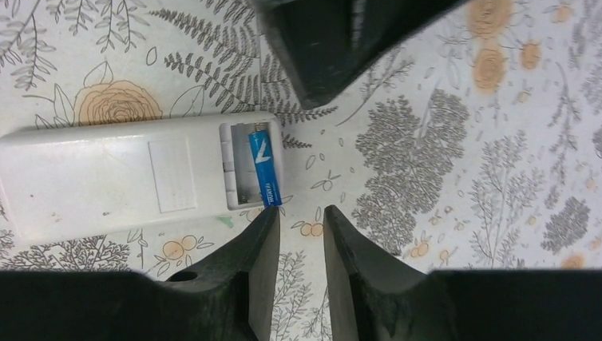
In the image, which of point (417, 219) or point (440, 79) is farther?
point (417, 219)

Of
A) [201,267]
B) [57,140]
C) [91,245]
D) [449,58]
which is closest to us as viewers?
[201,267]

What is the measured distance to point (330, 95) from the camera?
0.136m

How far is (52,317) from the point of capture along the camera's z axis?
31 mm

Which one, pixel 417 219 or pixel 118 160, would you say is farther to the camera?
pixel 417 219

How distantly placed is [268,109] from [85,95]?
9.2cm

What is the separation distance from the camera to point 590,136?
299 mm

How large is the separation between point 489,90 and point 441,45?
2.18 inches

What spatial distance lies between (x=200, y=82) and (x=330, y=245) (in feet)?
0.385

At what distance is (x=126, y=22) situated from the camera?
16.4 cm

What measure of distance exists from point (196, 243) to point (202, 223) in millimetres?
13

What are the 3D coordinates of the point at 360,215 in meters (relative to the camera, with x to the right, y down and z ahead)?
(0.041, 0.031, 0.241)

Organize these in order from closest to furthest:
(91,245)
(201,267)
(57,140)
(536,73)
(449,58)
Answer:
(201,267), (57,140), (91,245), (449,58), (536,73)

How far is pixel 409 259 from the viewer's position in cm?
26.9

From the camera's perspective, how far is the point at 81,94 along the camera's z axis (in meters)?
0.166

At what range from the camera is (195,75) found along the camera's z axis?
180 millimetres

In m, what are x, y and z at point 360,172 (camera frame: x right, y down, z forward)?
(0.040, 0.002, 0.231)

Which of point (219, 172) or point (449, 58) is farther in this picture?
point (449, 58)

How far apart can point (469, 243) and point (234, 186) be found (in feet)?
0.687

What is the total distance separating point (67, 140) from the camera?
0.506ft

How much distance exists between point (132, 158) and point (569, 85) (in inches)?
12.64

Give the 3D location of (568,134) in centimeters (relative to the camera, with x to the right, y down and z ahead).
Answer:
(22.6, -3.1, 28.8)

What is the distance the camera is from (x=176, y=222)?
183 mm
